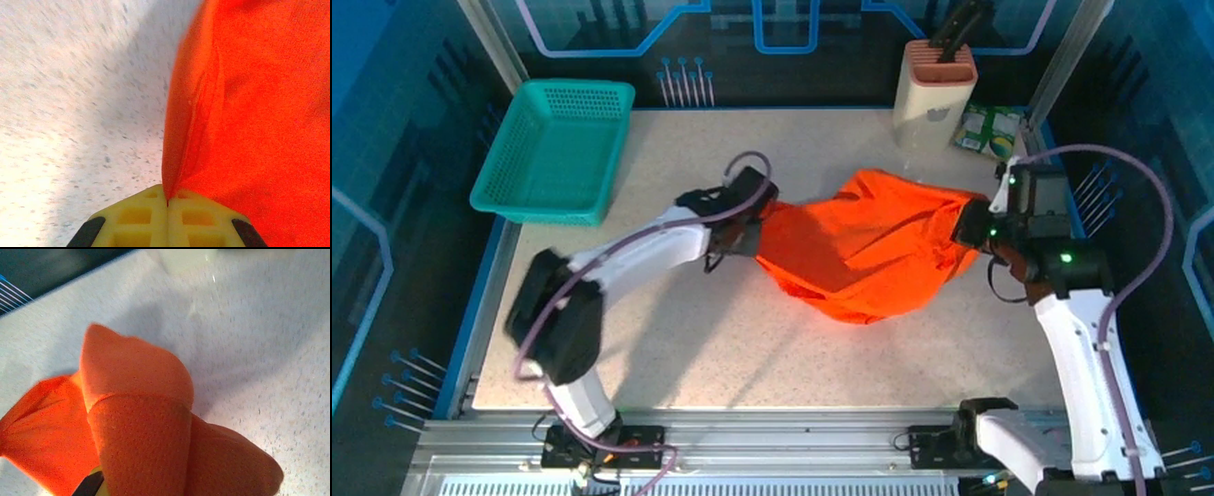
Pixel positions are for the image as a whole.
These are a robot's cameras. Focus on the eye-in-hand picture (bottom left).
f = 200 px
Checking: how far is the surface at (185,330) from my camera right now? Reply in plain English.

The camera is separated from the surface at (185,330) by 39.5 centimetres.

Give the 3D distance separating the surface at (195,481) and the surface at (205,367). Reply in plain English.

The distance of the surface at (195,481) from the surface at (205,367) is about 31.0 centimetres.

Verify: the surface at (195,481) has smaller depth from the camera than the surface at (292,475). (Y/N)

Y.

Estimate the camera's range to the surface at (72,444). Reply in plain English.

Along the camera's viewing axis, the surface at (72,444) is 39.1 centimetres out.

Depth of the surface at (315,402) from the viewer? Reply in plain English.

The camera is separated from the surface at (315,402) by 29.0 centimetres.

Depth of the surface at (205,367) from the viewer? Reply in plain English.

The surface at (205,367) appears at a camera distance of 36.1 centimetres.

How far would I have to move to get from the surface at (72,444) to the surface at (185,330) in a straight line? Reply in plain English.

distance from the surface at (72,444) to the surface at (185,330) is roughly 31.5 centimetres

